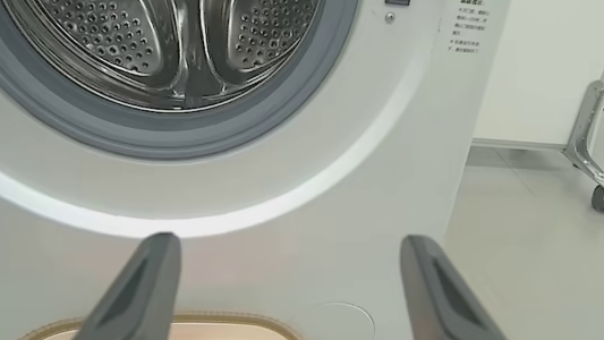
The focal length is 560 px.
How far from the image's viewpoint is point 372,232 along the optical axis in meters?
0.582

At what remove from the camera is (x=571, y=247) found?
1049 millimetres

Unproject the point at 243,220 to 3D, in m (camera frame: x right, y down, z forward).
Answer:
(-0.058, 0.051, 0.551)

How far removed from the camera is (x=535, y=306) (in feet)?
2.895

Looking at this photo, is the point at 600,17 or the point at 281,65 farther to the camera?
the point at 600,17

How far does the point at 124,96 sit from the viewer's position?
49.1 cm

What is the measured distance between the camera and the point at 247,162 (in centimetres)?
53.3

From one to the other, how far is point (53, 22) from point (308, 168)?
0.911 ft

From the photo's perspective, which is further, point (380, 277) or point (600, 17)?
point (600, 17)

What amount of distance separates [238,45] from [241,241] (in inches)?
7.66

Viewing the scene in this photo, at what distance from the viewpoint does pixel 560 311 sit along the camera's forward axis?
880mm

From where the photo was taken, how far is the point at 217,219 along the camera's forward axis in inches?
21.53

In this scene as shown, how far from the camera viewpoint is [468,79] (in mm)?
504

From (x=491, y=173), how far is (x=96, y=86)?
39.59 inches

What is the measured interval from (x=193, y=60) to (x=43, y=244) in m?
0.231

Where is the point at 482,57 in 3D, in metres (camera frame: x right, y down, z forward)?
(0.160, -0.099, 0.495)

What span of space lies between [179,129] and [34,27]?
157 millimetres

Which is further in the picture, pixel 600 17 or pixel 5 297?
pixel 600 17

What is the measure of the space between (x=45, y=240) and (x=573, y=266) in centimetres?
87.4

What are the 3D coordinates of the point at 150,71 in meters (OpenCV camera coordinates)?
(-0.144, -0.093, 0.533)

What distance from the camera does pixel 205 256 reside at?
0.570 m
